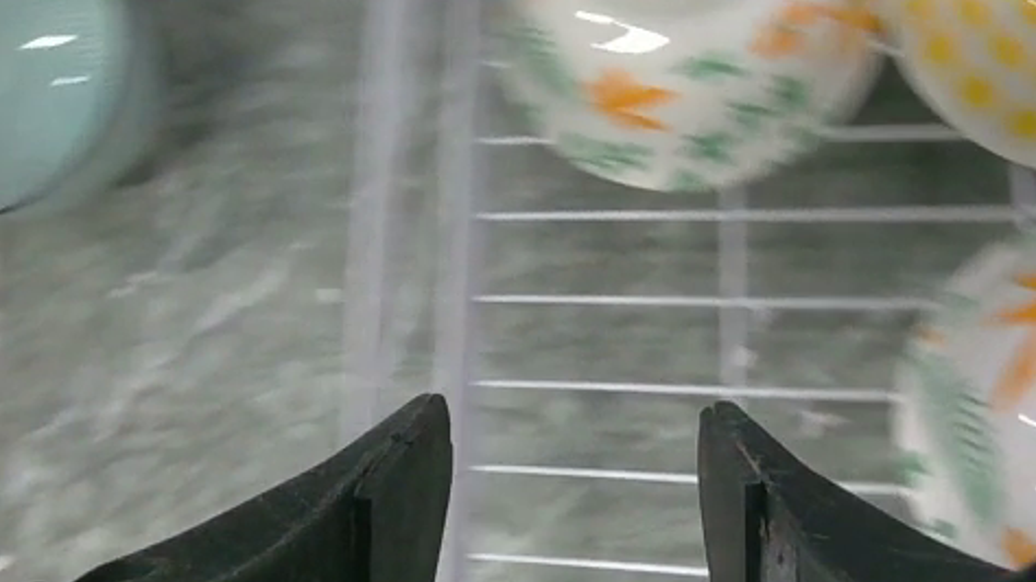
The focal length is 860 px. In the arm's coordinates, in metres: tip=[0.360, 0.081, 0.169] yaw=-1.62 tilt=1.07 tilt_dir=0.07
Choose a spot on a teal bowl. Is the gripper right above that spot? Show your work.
Teal bowl: at (14, 38)
Where the gripper would land: (696, 433)
Offset right in the picture: about -0.267 m
Offset up in the picture: about 0.157 m
Picture right, in the arm's axes = (cos(yaw), sin(yaw)) = (cos(-1.62), sin(-1.62)) = (-0.049, -0.999)
Picture up, in the arm's axes = (-sin(yaw), cos(yaw)) = (0.999, -0.049)
Move = offset right * picture right + offset up * picture up = -0.267 * (-0.049, -0.999) + 0.157 * (0.999, -0.049) = (0.170, 0.259) m
New position = tip + move = (0.360, 0.081) + (0.170, 0.259) = (0.530, 0.340) m
Length of the move = sqrt(0.170^2 + 0.259^2) = 0.310 m
Lined up (within 0.02 m)? 0.310 >= 0.02, so no
